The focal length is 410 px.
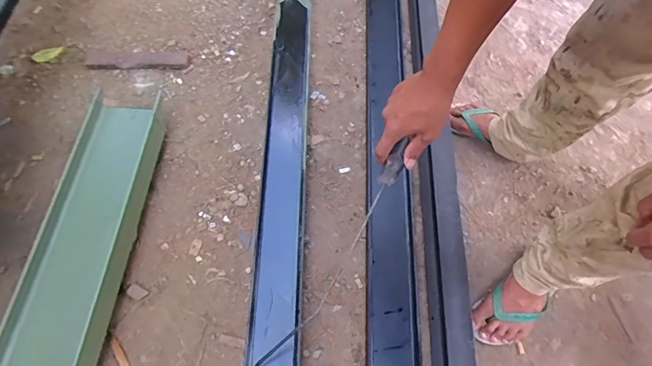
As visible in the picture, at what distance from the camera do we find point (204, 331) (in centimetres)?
83.3

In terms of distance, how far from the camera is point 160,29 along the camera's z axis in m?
1.208

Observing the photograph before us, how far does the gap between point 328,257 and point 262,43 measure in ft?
2.235

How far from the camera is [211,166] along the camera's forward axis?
1.012 metres

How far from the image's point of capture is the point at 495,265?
3.020 feet

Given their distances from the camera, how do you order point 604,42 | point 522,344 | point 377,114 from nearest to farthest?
point 604,42 → point 522,344 → point 377,114

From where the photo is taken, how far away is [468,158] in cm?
104.8

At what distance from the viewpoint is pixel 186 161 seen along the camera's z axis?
101.1cm

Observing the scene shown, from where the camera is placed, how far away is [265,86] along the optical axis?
44.83 inches

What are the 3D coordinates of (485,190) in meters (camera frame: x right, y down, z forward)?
(0.393, 0.019, 1.007)

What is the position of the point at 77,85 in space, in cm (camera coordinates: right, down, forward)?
(-66.7, -26.0, 110.5)

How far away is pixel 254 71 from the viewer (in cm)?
116.7

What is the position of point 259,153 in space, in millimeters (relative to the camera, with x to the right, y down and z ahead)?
(-168, -74, 1041)

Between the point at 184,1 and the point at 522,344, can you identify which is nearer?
the point at 522,344

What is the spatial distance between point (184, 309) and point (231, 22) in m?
0.844

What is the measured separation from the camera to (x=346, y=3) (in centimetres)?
130.8

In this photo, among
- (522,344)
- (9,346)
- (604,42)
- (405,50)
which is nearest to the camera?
(604,42)

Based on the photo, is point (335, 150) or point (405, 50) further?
point (405, 50)

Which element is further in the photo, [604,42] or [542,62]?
[542,62]

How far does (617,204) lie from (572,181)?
1.442 feet

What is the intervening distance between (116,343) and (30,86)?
2.491 ft

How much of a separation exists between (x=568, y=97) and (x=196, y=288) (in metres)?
0.821

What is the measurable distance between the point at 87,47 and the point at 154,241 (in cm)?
64.8
